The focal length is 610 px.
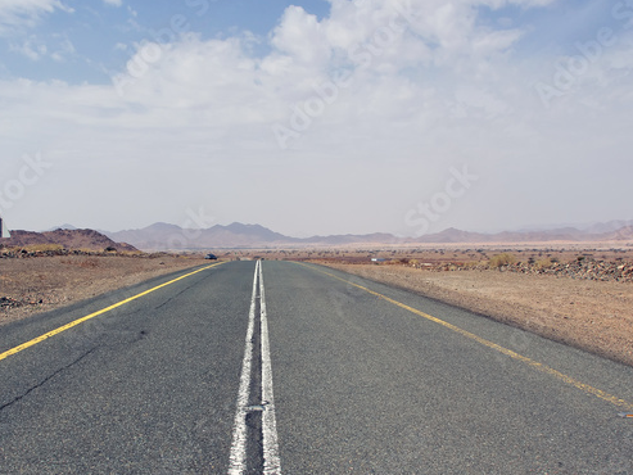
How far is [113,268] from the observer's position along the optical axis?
39.8 metres

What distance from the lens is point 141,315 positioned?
41.1ft

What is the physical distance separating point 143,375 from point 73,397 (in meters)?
1.17

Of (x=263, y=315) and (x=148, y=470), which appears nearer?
(x=148, y=470)

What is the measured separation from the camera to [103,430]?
4.78 m

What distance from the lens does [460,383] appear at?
689 centimetres

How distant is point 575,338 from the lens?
35.7 feet

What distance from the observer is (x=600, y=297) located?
19.8 m

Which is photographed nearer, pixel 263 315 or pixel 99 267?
pixel 263 315

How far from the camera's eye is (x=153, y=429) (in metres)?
4.88

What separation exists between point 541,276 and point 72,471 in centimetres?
3092

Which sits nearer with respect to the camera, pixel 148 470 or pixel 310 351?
pixel 148 470

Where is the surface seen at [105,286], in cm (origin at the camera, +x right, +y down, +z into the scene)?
(-806, 192, 2247)

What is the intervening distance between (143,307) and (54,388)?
8089 millimetres

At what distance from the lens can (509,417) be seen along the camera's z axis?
5553mm

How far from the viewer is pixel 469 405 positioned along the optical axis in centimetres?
596

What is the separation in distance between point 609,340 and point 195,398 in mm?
7630

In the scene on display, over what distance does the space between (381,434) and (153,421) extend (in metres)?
1.95

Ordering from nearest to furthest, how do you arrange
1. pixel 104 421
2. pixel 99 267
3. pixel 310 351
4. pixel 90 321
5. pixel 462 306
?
pixel 104 421, pixel 310 351, pixel 90 321, pixel 462 306, pixel 99 267

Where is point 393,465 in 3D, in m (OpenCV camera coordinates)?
(0.52, 1.60, 4.23)

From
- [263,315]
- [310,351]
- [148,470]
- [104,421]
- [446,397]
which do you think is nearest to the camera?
[148,470]

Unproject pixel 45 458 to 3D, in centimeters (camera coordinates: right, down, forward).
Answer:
(-193, 158, 407)

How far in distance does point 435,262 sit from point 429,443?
1985 inches
